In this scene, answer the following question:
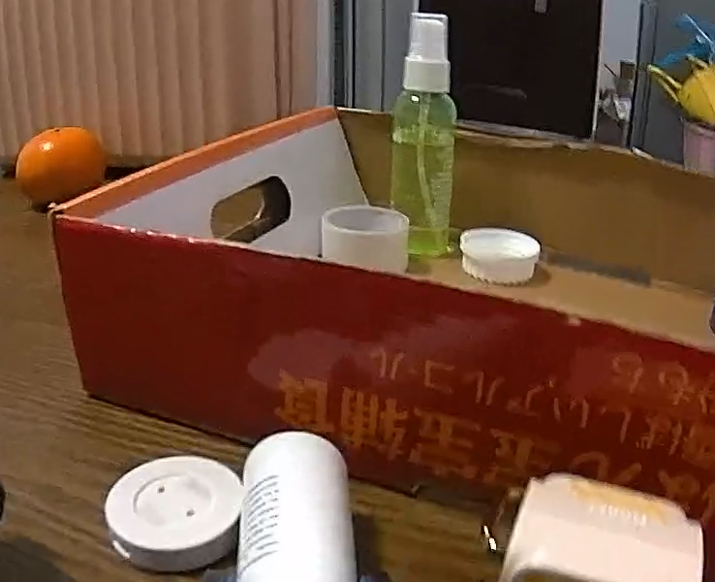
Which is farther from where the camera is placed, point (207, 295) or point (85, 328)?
point (85, 328)

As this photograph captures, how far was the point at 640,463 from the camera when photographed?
17.0 cm

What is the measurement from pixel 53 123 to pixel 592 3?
433.9 centimetres

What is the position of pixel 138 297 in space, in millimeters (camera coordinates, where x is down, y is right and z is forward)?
(1, -69, 220)

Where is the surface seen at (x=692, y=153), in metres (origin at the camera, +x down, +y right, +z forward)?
(-0.555, 1.251, 2.476)

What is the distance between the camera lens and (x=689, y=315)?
0.338 m

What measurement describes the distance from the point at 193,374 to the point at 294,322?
46 mm

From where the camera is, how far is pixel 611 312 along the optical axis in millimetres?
335

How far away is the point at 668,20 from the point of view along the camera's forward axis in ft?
8.357

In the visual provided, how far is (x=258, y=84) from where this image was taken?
0.491m

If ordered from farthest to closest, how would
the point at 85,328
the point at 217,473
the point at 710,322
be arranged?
the point at 710,322 → the point at 85,328 → the point at 217,473

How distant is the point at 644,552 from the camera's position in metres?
0.134

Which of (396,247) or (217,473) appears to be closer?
(217,473)

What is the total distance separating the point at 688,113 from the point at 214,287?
2.648m

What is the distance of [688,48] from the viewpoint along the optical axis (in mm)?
2430

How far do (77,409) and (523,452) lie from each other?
15.8 centimetres

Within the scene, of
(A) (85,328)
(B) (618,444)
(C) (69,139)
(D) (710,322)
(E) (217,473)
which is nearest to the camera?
(B) (618,444)

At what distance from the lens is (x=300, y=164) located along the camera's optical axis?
369 mm

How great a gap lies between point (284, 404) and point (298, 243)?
0.155 metres

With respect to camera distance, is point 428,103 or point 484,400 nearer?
point 484,400

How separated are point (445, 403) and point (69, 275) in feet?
0.431

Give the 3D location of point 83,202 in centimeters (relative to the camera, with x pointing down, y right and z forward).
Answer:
(-3.3, -9.3, 23.5)

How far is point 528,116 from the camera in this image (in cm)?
457.1
